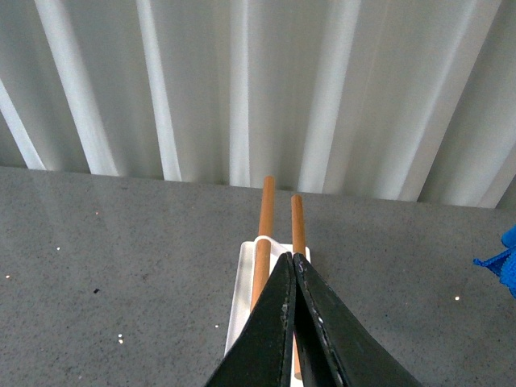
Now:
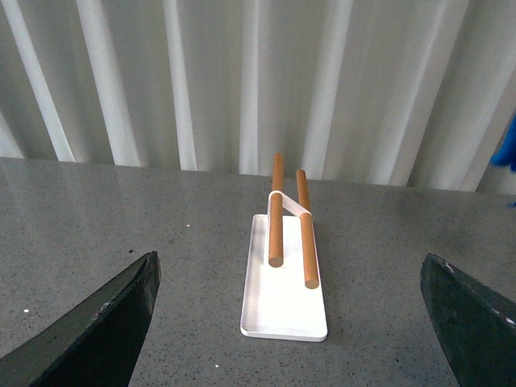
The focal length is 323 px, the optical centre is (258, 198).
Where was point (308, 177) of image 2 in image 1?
[306, 191]
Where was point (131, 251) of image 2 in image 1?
[96, 290]
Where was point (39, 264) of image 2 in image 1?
out of view
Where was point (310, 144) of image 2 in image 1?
[309, 154]
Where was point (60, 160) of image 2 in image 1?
[28, 166]
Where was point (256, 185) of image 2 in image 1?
[248, 200]
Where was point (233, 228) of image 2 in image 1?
[218, 259]
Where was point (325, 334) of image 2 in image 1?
out of view
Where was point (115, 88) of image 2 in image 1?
[83, 89]
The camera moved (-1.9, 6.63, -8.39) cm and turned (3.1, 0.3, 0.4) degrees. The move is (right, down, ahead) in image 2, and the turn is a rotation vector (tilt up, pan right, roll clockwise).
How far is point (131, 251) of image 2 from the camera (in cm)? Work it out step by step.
In image 1: (96, 290)
Lens distortion: small
Without the rotation = (96, 290) rotated by (-3.1, -0.3, -0.4) degrees = (92, 311)
Parallax in y = 311 − 251 = 60 px
Pixels from centre = 311 − 198 = 113 px
Depth = (focal length × move down − pixels from centre × move ahead) ÷ parallax = (323 × 6.63 − 113 × (-8.39)) ÷ 60 = (2141.49 − (-948.07)) ÷ 60 = 3089.56 ÷ 60 = 51.5 cm
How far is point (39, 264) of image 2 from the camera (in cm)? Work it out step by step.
In image 1: out of view, so can't triangulate
Depth by eye ≈ 47.6 cm
